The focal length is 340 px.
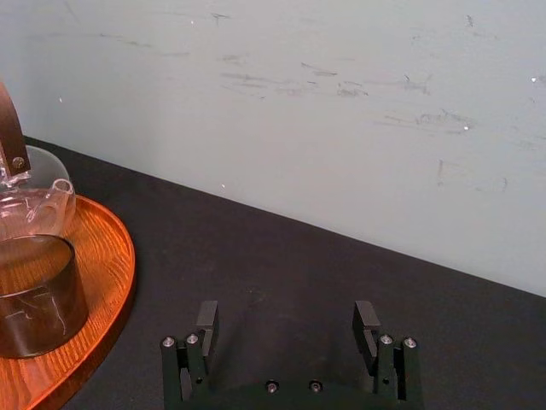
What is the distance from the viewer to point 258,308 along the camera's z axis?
0.300m

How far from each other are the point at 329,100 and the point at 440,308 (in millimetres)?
234

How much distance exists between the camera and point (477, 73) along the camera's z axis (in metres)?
0.292

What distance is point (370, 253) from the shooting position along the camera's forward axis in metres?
0.387

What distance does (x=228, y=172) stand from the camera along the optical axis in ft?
1.439

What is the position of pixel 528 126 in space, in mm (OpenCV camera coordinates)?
(225, -74, 295)

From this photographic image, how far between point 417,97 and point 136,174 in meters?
0.389

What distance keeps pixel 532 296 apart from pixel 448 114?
0.694 feet

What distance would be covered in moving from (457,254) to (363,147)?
0.519ft

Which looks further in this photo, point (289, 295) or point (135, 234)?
point (135, 234)

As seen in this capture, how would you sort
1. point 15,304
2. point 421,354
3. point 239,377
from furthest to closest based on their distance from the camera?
point 421,354
point 239,377
point 15,304

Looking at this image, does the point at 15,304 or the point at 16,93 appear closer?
the point at 15,304

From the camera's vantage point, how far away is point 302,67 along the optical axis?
34.5 centimetres

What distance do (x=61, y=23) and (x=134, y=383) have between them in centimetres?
45.7

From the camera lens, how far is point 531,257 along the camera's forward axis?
0.341 metres

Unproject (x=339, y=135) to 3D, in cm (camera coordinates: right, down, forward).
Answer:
(7.0, -8.0, 36.1)

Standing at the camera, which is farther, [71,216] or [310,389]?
[71,216]

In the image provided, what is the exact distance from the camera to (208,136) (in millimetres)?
425

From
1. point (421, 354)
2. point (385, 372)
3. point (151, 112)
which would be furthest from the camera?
point (151, 112)

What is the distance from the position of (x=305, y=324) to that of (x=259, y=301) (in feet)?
0.152

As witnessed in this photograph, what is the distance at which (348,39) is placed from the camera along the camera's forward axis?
1.043 feet

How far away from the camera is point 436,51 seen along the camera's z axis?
0.971 feet

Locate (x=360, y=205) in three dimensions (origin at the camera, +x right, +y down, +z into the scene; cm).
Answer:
(9.9, -0.6, 38.8)
